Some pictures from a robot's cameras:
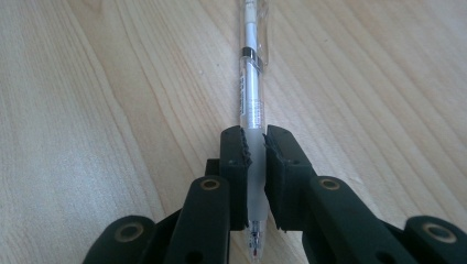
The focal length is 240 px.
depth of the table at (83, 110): 122 millimetres
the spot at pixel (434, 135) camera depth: 118 millimetres
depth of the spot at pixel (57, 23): 136 millimetres
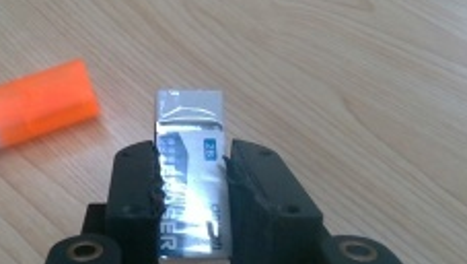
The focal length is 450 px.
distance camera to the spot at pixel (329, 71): 195 millimetres
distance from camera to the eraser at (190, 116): 97 millimetres
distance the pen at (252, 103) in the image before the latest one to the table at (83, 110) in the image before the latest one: 88 millimetres
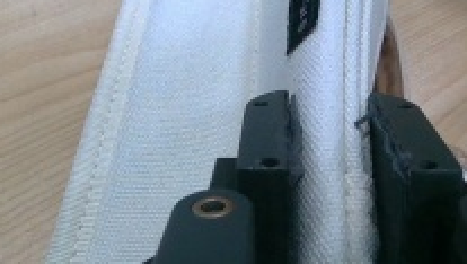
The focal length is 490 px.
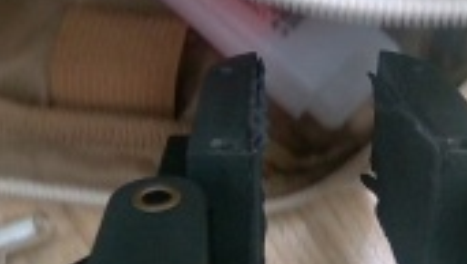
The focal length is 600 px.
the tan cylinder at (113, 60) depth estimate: 100 millimetres
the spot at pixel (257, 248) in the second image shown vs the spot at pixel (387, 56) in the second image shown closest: the spot at pixel (257, 248) in the second image shown
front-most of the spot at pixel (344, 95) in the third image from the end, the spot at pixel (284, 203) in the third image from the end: the spot at pixel (284, 203) in the third image from the end
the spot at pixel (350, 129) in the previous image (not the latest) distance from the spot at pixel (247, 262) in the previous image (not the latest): 50 millimetres
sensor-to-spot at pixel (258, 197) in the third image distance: 84 millimetres
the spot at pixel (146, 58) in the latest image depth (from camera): 100 millimetres
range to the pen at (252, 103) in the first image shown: 98 millimetres
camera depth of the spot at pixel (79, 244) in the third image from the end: 65 millimetres
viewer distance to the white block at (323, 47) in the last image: 101 millimetres
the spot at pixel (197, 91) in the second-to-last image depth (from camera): 189 millimetres
